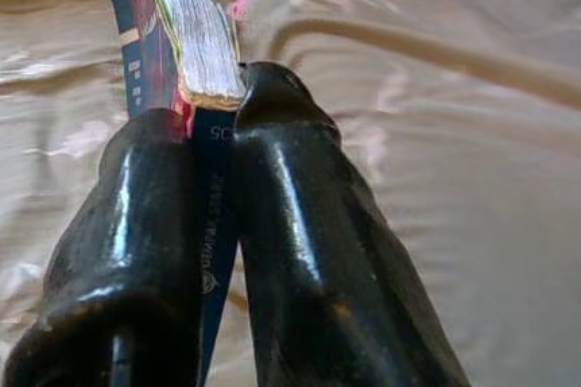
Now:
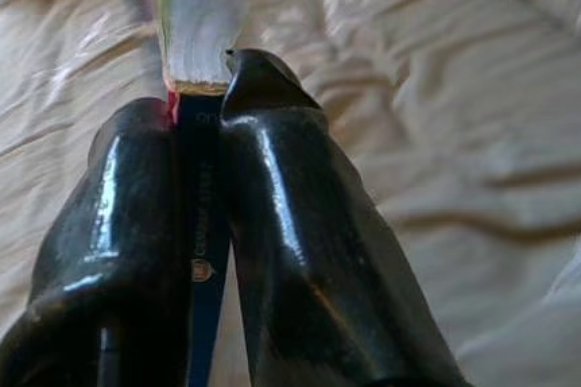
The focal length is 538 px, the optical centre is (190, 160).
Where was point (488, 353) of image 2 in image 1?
[216, 378]
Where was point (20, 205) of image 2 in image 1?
out of view
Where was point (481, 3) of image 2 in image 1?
hidden
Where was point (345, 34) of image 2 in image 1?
hidden
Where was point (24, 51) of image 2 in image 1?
out of view
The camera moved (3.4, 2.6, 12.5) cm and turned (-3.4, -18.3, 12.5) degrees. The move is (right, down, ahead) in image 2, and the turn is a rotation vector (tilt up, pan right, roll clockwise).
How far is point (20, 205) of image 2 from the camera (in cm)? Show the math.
Same point in image 1: out of view, so can't triangulate
Depth by eye: about 50.2 cm
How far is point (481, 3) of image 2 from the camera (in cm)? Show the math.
Same point in image 1: hidden, so can't triangulate
Depth by eye: about 41.1 cm
